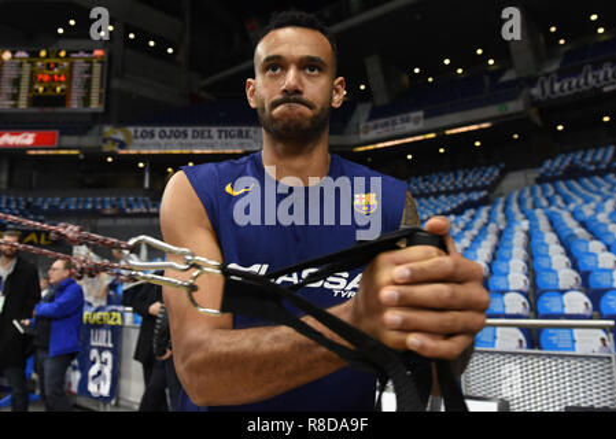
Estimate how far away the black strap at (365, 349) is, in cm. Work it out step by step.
Opposite edges: (222, 269), (466, 410)
Real size: about 42.0 cm
Size in the image = sqrt((466 - 222)^2 + (410 - 269)^2) = 282 px
Focal length: about 420 px
Depth = focal length * real size / size in the image = 420 * 42.0 / 282 = 62.6 cm
